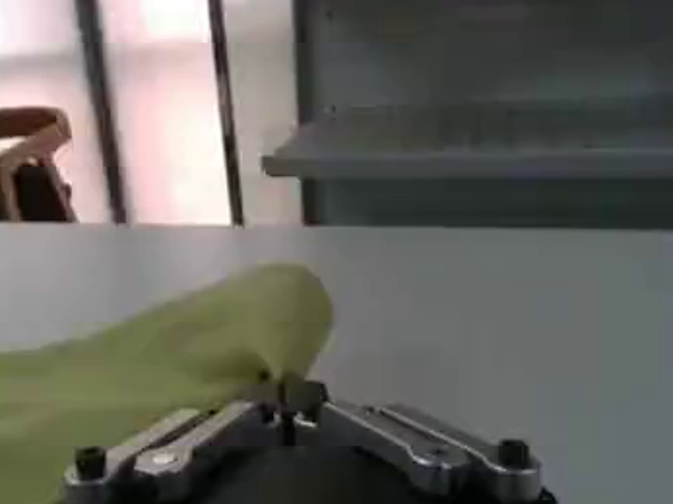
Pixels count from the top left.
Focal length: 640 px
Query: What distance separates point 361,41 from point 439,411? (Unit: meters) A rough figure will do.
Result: 1.2 metres
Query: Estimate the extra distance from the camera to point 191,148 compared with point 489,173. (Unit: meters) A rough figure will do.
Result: 0.8 metres
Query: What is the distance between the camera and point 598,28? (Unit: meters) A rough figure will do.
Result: 1.3 metres
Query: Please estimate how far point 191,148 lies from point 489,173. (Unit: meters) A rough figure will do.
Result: 1.0 metres
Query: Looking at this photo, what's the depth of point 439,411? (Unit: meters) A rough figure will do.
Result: 0.3 metres
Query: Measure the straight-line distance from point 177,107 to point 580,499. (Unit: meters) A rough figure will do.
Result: 1.7 metres
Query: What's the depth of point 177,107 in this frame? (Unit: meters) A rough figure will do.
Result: 1.8 metres
